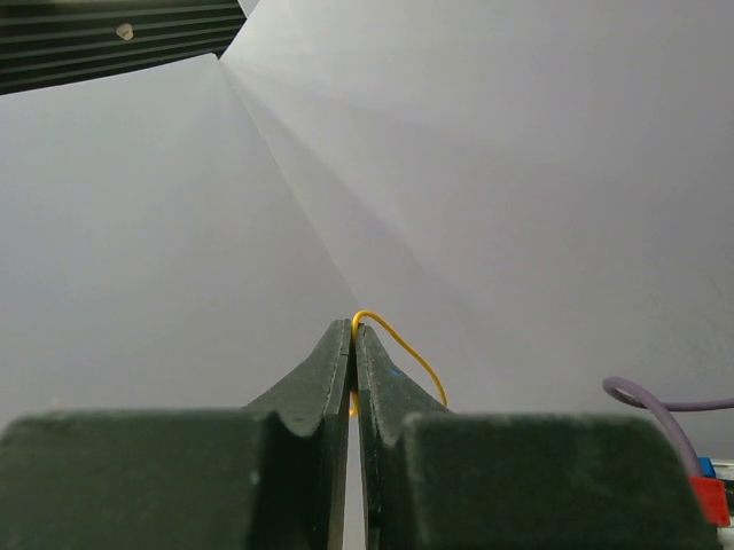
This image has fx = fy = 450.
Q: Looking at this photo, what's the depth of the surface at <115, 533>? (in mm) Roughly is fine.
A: 29 millimeters.
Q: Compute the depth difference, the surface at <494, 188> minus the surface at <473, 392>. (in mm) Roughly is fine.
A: -278 millimeters.
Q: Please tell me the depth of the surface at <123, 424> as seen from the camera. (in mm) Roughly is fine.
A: 34 millimeters.
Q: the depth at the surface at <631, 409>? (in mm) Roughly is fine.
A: 730 millimeters.
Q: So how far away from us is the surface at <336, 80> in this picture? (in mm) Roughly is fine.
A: 720 millimeters.
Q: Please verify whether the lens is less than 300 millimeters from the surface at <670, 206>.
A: No.
